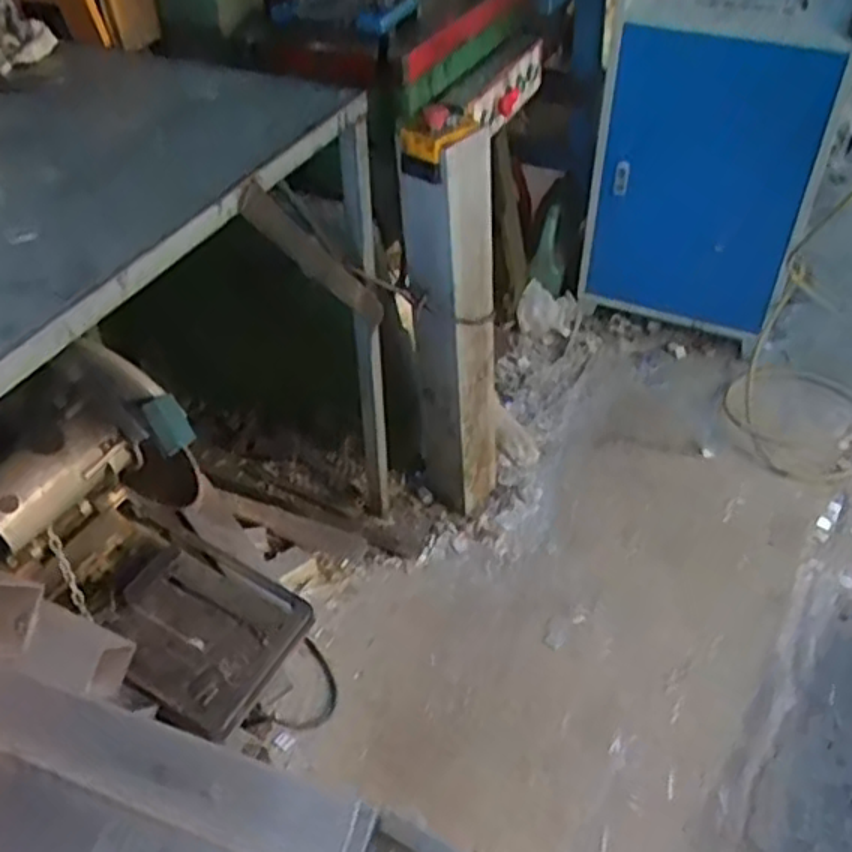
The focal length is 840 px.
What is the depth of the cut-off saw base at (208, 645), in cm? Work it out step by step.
Edges: (120, 576), (273, 678)
Real size ≈ 29.0 cm
Size in pixels = √((273 − 120)² + (678 − 576)²) = 184 px
Distance = focal length × real size / size in pixels = 840 × 29.0 / 184 = 132.4 cm
